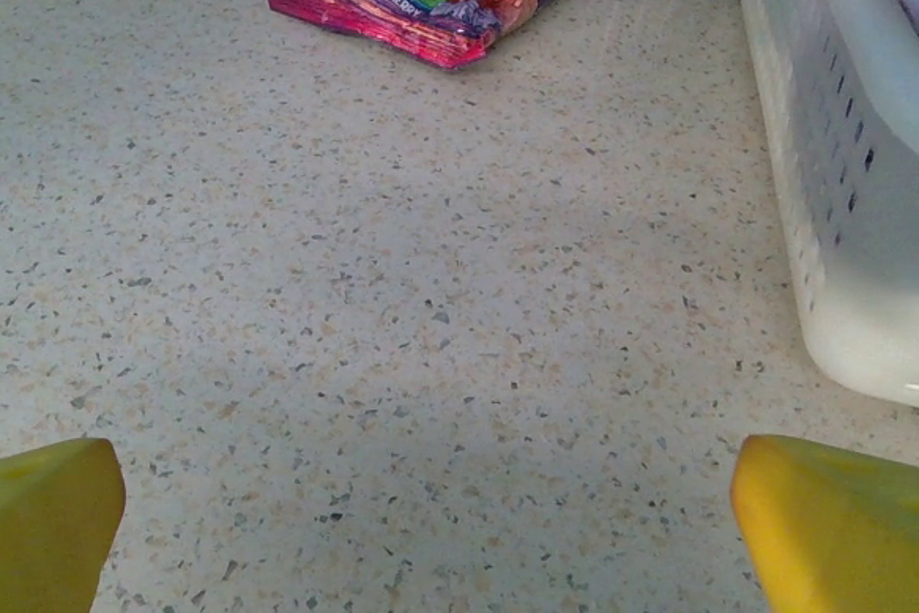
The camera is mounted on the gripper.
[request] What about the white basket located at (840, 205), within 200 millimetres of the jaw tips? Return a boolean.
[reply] true
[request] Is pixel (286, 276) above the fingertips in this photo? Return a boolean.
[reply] true
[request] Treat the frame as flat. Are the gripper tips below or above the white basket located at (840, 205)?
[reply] below
